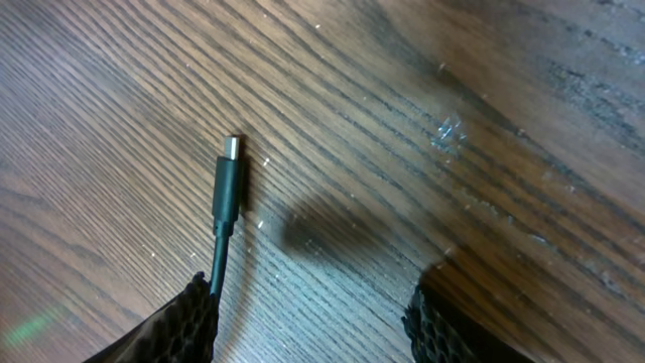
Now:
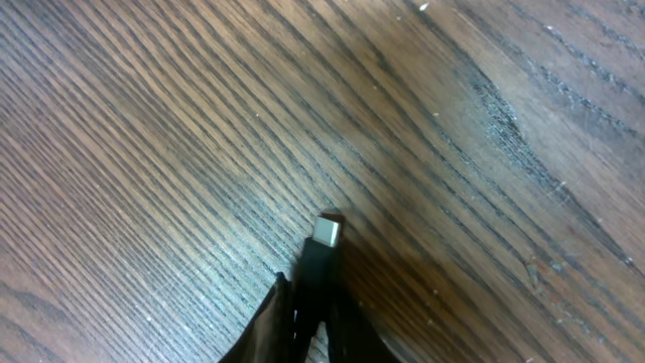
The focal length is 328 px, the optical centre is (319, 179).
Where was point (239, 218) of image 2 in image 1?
[194, 157]
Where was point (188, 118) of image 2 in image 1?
[144, 81]
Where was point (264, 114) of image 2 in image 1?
[193, 63]
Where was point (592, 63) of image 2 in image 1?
out of view
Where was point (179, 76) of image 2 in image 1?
[131, 47]
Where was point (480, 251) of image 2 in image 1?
[382, 149]
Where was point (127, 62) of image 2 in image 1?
[97, 45]
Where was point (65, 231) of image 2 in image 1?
[88, 192]
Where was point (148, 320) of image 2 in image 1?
[153, 255]
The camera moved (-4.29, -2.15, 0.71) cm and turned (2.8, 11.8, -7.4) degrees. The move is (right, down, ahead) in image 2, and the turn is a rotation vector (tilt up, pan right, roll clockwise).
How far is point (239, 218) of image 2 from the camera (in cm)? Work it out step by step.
Same point in image 1: (194, 157)
Lens distortion: small
Without the rotation = (194, 157) rotated by (-2.8, -11.8, 7.4) degrees = (113, 149)
Parallax in x = 113 - 239 = -126 px
Pixels from centre = 113 - 319 = -206 px
Depth = (focal length × move right - pixels from centre × move ahead) / parallax = (328 × (-4.29) - (-206) × 0.71) / (-126) = (-1407.12 - (-146.26)) / (-126) = -1260.86 / (-126) = 10.0 cm
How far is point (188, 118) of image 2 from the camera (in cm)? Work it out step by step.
Same point in image 1: (144, 81)
Lens distortion: small
Without the rotation = (144, 81) rotated by (-2.8, -11.8, 7.4) degrees = (65, 57)
Parallax in x = 65 - 188 = -123 px
Pixels from centre = 65 - 319 = -254 px
Depth = (focal length × move right - pixels from centre × move ahead) / parallax = (328 × (-4.29) - (-254) × 0.71) / (-123) = (-1407.12 - (-180.34)) / (-123) = -1226.78 / (-123) = 10.0 cm
